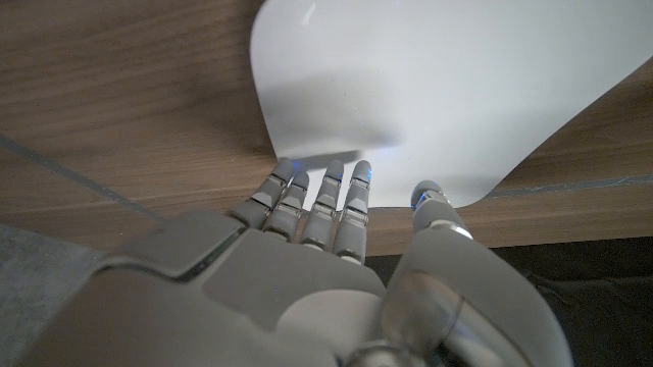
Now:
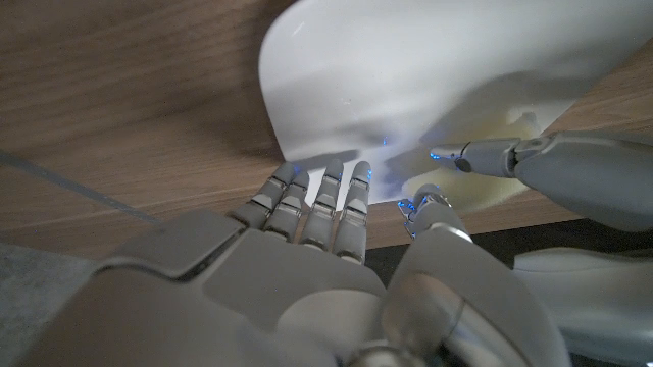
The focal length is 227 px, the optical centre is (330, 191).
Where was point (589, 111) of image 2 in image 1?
[576, 133]
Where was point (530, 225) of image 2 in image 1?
[527, 244]
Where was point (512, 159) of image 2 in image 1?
moved
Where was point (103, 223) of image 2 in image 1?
[102, 213]
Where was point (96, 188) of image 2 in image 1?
[95, 179]
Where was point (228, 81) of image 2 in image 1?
[216, 85]
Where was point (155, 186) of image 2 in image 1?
[150, 180]
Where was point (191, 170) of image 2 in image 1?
[184, 168]
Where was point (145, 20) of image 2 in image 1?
[137, 27]
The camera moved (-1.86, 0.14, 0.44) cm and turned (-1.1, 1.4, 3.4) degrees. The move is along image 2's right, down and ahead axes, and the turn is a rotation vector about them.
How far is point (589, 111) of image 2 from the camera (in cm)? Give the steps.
Match in image 1: (576, 133)
Lens distortion: small
Without the rotation = (576, 133) rotated by (1.1, -1.4, -3.4) degrees = (562, 116)
Shift in x = 562 - 589 = -27 px
Pixels from centre = 562 - 330 = 232 px
Depth = (focal length * move right - pixels from centre * move ahead) / shift = (227 * (-1.86) - 232 * 0.44) / (-27) = (-422.22 - 102.08) / (-27) = -524.3 / (-27) = 19.4 cm
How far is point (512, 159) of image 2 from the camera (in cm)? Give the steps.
Match in image 1: it moved, so can't triangulate
Depth by eye: about 14.4 cm
